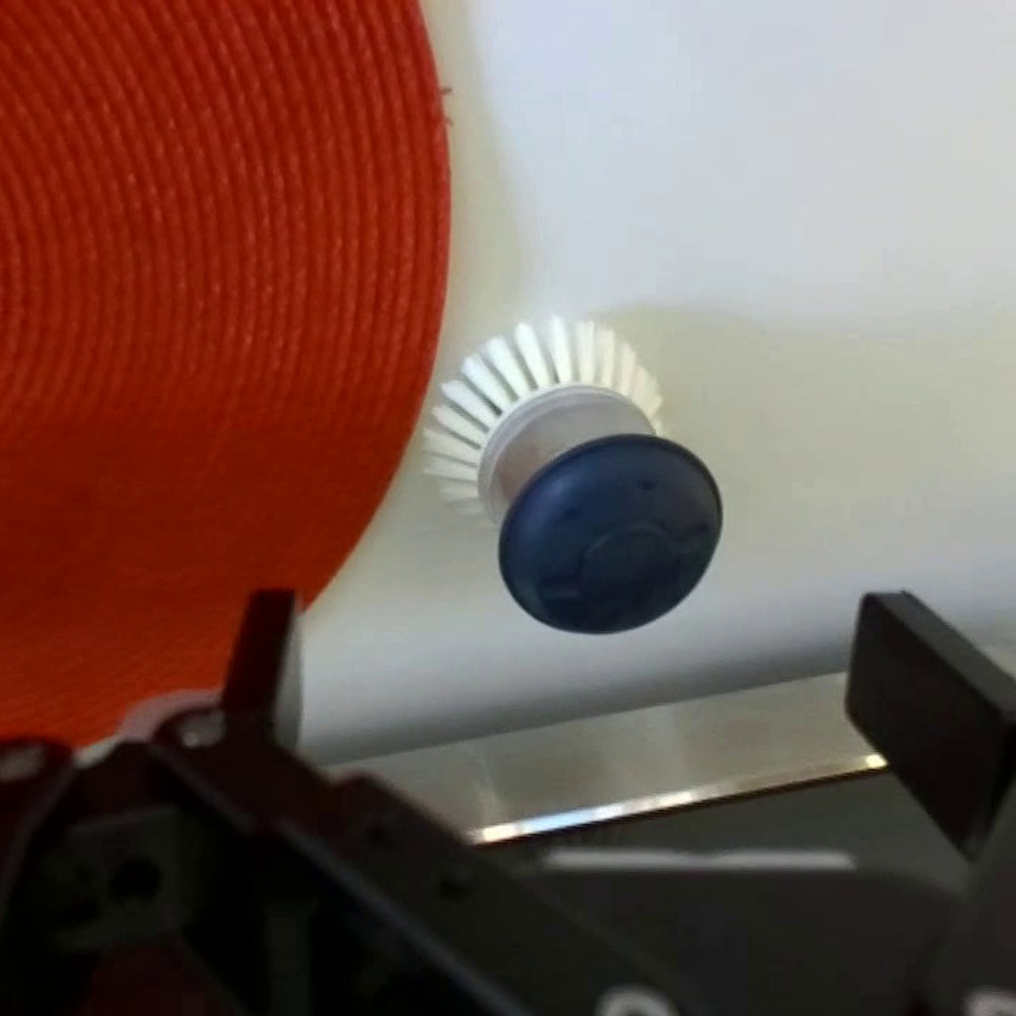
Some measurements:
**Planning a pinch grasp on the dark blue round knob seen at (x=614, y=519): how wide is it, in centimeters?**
5.4 cm.

